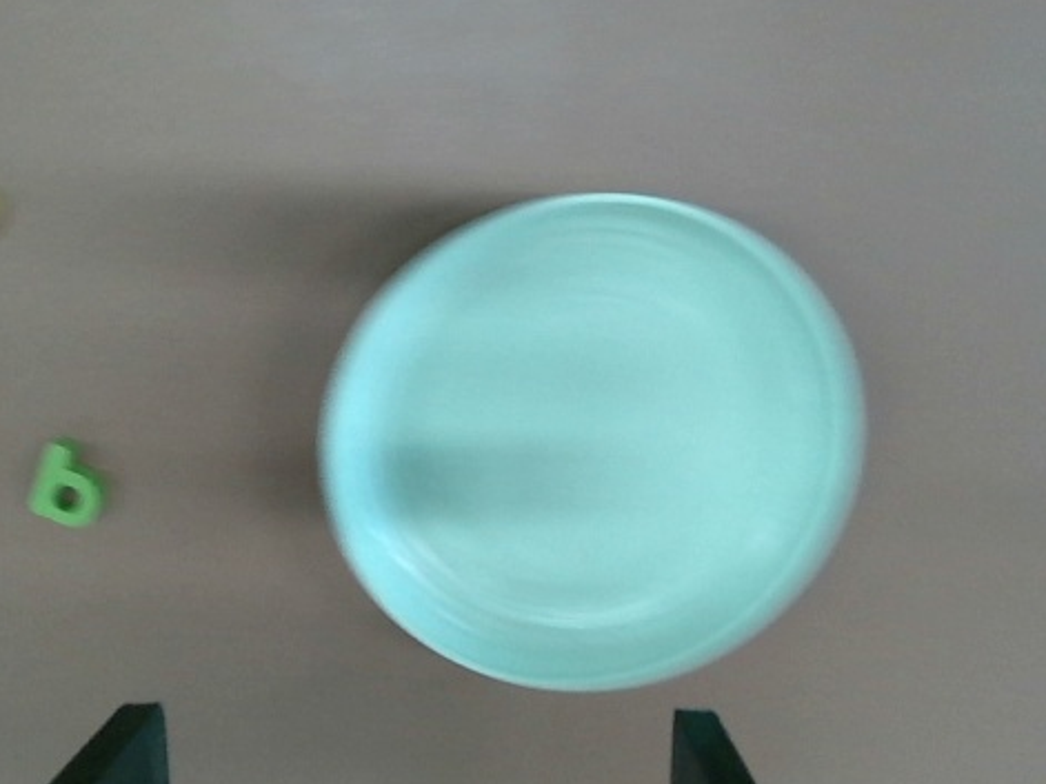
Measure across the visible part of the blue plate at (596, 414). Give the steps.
Physical span: about 19.5 cm
Opposite edges: (591, 196), (591, 689)
Apparent span = 689 - 196 = 493 px
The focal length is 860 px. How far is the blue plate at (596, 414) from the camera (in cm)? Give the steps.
Depth = focal length * physical span / apparent span = 860 * 19.5 / 493 = 34.0 cm
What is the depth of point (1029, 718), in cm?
38.9
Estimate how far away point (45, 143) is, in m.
0.300
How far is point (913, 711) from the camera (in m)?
0.386
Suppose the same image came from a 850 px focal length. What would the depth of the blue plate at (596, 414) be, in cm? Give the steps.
Depth = focal length * physical span / apparent span = 850 * 19.5 / 493 = 33.6 cm
